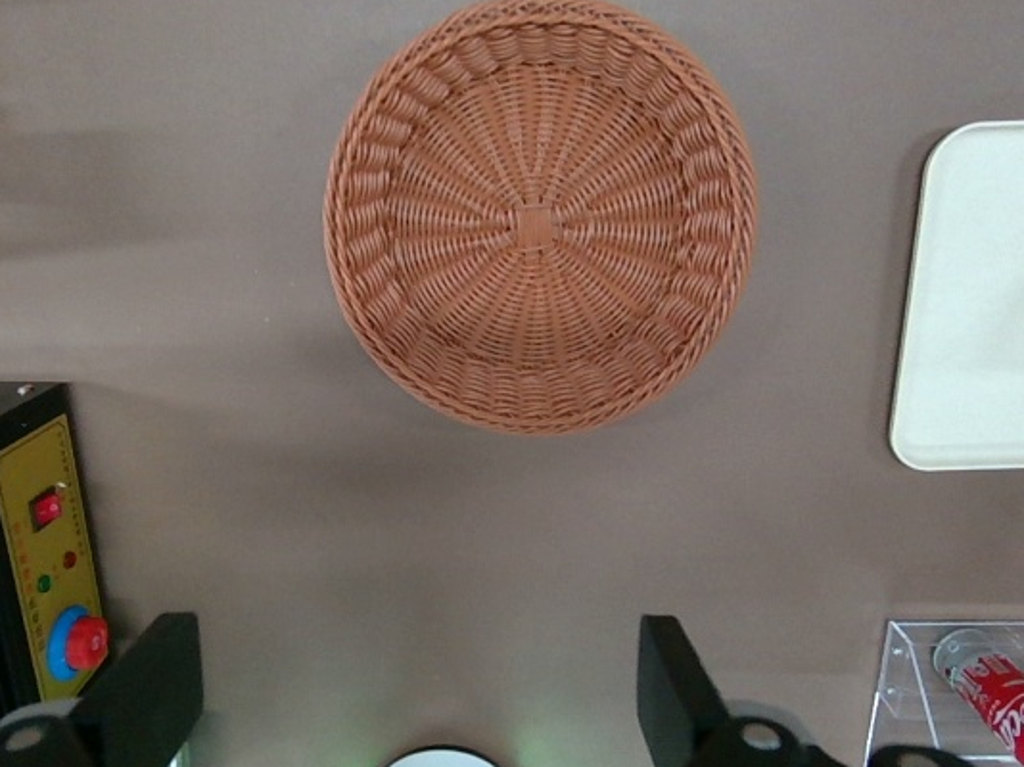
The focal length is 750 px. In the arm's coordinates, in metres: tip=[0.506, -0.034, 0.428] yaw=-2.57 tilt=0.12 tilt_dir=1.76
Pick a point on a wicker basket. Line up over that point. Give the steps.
Wicker basket: at (541, 190)
Going straight down, the gripper lands at: (485, 307)
Offset right in the picture: about 0.042 m
Offset up in the picture: about 0.085 m
Picture right, in the arm's axes = (cos(yaw), sin(yaw)) = (cos(-2.57), sin(-2.57)) = (-0.841, -0.541)
Picture up, in the arm's axes = (-sin(yaw), cos(yaw)) = (0.541, -0.841)
Move = offset right * picture right + offset up * picture up = 0.042 * (-0.841, -0.541) + 0.085 * (0.541, -0.841) = (0.011, -0.094) m
New position = tip + move = (0.506, -0.034) + (0.011, -0.094) = (0.517, -0.128) m
Length of the move = sqrt(0.011^2 + (-0.094)^2) = 0.095 m
Lined up already (within 0.02 m)? 0.095 >= 0.02, so no
